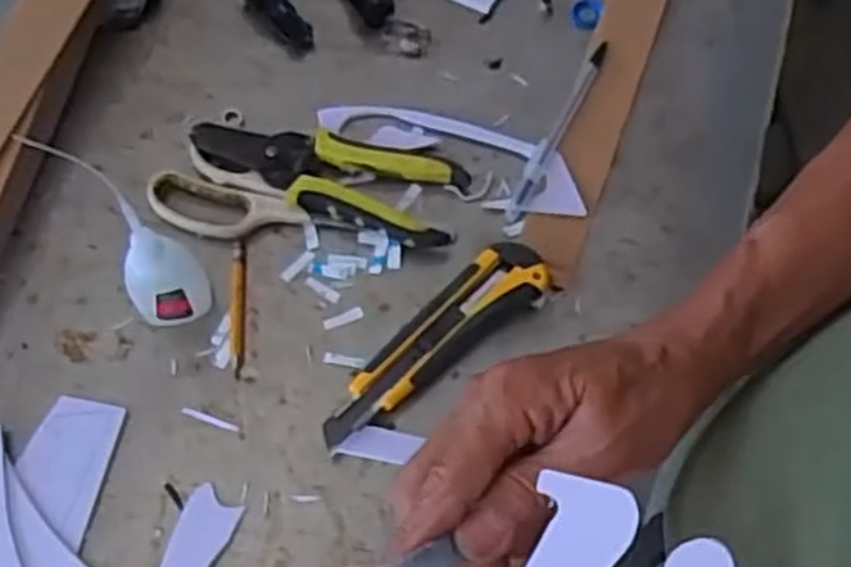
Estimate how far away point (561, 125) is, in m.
0.600
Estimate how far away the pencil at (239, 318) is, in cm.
57.0
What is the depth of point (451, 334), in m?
0.546
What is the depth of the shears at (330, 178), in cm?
59.3
